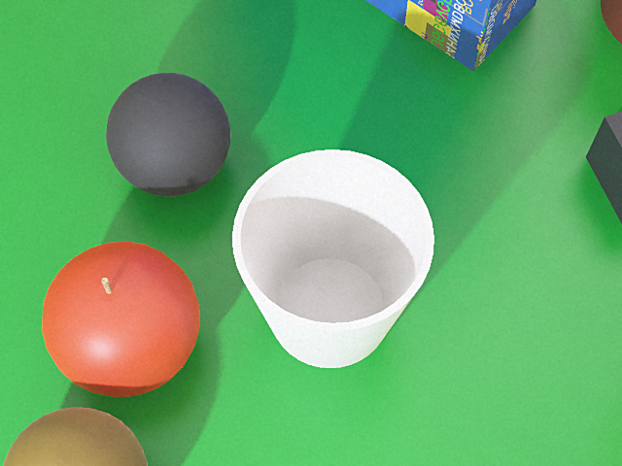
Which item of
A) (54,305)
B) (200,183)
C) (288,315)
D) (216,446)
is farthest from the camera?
(200,183)

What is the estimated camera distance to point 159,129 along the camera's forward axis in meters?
0.45

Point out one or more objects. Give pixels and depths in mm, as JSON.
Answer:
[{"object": "ball", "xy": [168, 134], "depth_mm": 445}]

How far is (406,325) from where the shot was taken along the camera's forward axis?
46.2 centimetres

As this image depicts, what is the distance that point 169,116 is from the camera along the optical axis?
44.5 cm

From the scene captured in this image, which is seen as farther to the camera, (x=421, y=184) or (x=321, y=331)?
(x=421, y=184)

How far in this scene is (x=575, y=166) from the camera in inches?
19.63

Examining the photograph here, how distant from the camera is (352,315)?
18.11 inches

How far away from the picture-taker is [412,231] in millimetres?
413

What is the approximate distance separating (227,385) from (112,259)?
80 millimetres

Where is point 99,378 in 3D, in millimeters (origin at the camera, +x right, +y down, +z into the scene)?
(-84, 58, 407)

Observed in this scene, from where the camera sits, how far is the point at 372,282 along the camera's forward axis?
46.7 centimetres

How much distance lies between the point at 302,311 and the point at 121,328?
0.09 m

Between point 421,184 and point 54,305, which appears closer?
point 54,305

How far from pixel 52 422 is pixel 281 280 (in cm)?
12.2

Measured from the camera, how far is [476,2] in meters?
0.48

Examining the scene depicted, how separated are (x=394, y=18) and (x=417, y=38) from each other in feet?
0.06

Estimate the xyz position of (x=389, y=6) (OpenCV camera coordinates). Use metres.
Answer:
(0.040, -0.117, 0.531)
